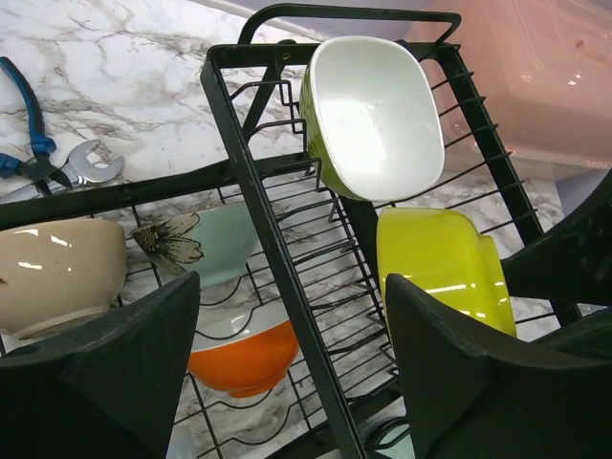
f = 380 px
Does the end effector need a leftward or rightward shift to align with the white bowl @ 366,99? Right.
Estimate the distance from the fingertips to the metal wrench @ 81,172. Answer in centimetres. Around 32.6 cm.
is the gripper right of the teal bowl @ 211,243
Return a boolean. True
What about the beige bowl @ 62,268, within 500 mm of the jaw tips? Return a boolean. True
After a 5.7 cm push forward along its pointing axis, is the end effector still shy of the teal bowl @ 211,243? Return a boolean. True
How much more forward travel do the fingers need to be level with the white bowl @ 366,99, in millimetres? Around 159 mm.
